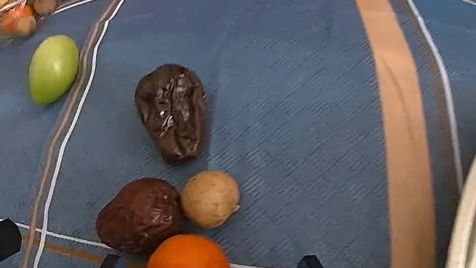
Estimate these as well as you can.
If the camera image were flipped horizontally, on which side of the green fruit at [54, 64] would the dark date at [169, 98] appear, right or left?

Left.

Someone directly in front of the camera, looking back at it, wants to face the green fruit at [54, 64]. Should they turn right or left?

Right.

